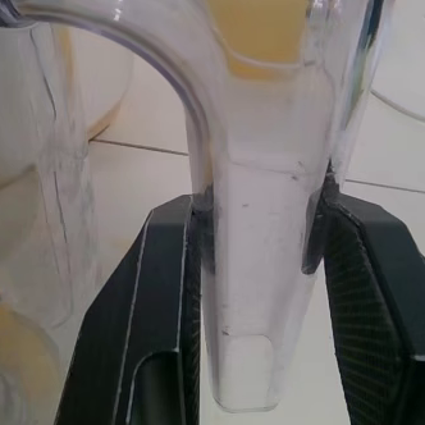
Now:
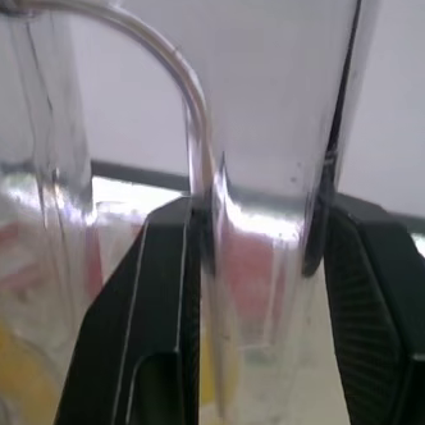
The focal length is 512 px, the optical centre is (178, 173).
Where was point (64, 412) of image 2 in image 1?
on the gripper
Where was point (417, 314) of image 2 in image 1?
on the gripper
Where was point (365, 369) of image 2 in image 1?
on the gripper
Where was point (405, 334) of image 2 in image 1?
on the gripper
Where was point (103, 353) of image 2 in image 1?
on the gripper
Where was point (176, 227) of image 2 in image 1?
on the gripper
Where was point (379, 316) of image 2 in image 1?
on the gripper
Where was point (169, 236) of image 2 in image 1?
on the gripper
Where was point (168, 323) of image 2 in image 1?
on the gripper
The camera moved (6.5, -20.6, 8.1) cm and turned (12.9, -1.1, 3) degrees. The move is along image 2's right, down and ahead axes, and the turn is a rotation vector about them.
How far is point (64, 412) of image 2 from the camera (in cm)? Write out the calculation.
Match in image 1: it moves with the camera, so can't triangulate
Depth by eye ~ 5.8 cm
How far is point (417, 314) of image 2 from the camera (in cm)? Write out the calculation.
Match in image 1: it moves with the camera, so can't triangulate
Depth by eye ~ 6.4 cm
